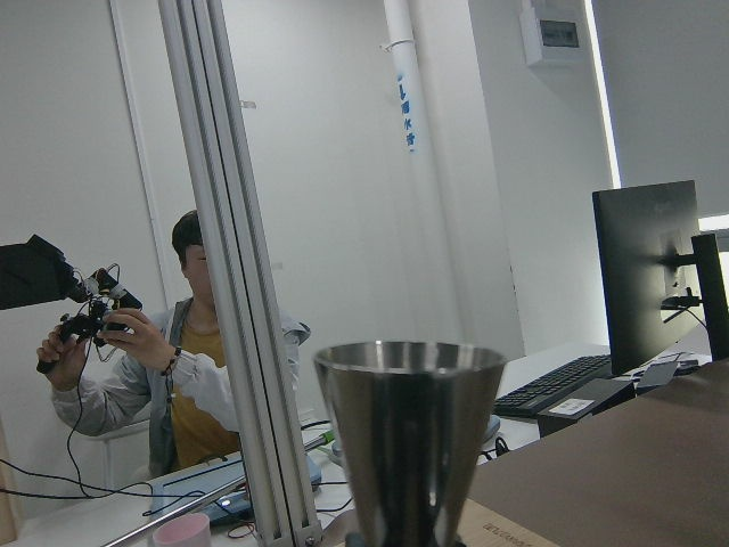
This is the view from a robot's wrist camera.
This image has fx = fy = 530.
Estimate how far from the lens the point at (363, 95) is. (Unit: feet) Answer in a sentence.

Measured from the camera, the point at (363, 95) is 9.3 feet away.

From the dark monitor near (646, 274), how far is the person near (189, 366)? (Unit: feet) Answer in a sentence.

The dark monitor near (646, 274) and the person near (189, 366) sit about 3.1 feet from each other.

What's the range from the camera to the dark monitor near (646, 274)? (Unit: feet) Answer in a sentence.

The dark monitor near (646, 274) has a depth from the camera of 3.2 feet.

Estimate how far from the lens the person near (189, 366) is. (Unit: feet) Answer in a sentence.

Seen from the camera, the person near (189, 366) lies at a depth of 3.9 feet.

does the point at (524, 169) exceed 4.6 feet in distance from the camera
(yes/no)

Yes

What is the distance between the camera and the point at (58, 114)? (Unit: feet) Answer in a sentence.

Along the camera's viewing axis, the point at (58, 114) is 7.2 feet out.

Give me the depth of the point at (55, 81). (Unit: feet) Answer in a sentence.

The point at (55, 81) lies at roughly 7.2 feet from the camera.

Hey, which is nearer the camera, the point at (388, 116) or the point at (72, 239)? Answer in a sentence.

Between the point at (388, 116) and the point at (72, 239), the one closer to the camera is the point at (72, 239).

